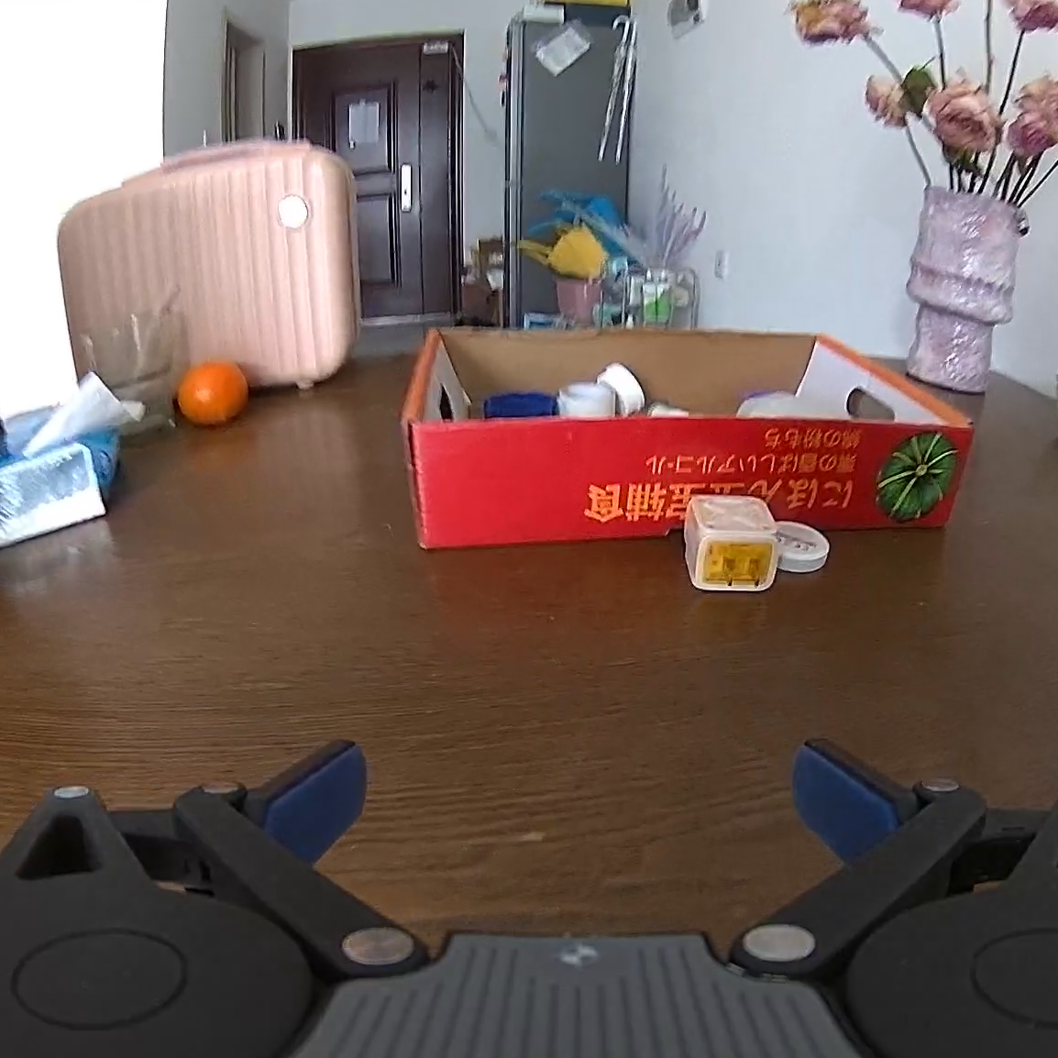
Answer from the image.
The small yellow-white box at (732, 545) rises 32 mm from the tabletop.
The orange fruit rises 48 mm from the tabletop.
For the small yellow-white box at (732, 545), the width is 44 mm.
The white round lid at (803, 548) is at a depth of 345 mm.
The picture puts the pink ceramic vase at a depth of 632 mm.
